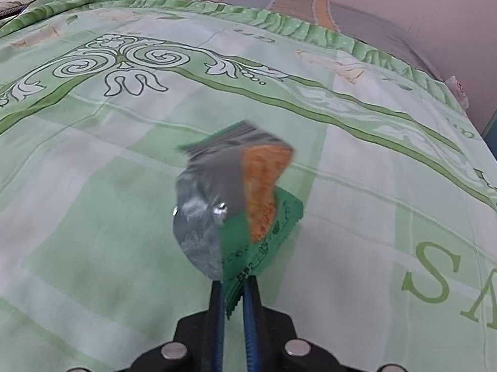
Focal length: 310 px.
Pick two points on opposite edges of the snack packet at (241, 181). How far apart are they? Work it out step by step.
Actual span ≈ 6.2 cm
Edges: (186, 256), (275, 136)
Apparent span = √((275 − 186)² + (256 − 136)²) = 149 px
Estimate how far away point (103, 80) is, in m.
0.258
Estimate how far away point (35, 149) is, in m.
0.182
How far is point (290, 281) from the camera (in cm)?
14.7
